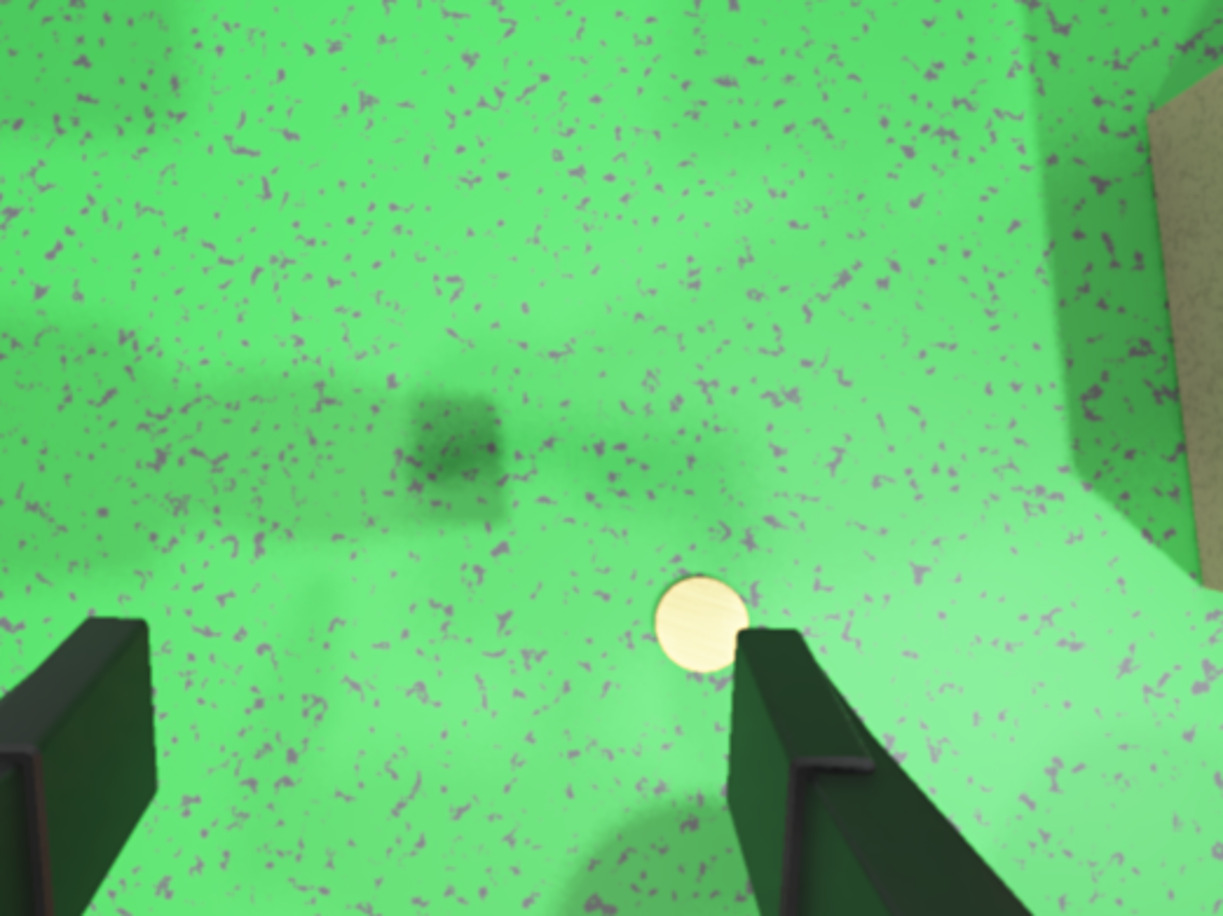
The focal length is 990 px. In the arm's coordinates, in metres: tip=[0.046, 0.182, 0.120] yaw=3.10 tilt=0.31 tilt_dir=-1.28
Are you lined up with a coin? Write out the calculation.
Coin: pixel (699, 624)
Where the gripper would land: (531, 596)
Gap right in the image ≈ 0.035 m
Gap up in the image ≈ -0.005 m
Image right, in the arm's axes = (cos(yaw), sin(yaw)) = (cos(3.10), sin(3.10)) = (-0.999, 0.042)
Image up, in the arm's axes = (-sin(yaw), cos(yaw)) = (-0.042, -0.999)
Move = gap right × image right + gap up × image up = 0.035 × (-0.999, 0.042) + (-0.005) × (-0.042, -0.999) = (-0.035, 0.006) m
New position = tip + move = (0.046, 0.182) + (-0.035, 0.006) = (0.011, 0.188) m
Length of the move = √((-0.035)² + 0.006²) = 0.036 m
Lined up (within 0.02 m)? 0.036 ≥ 0.02, so no
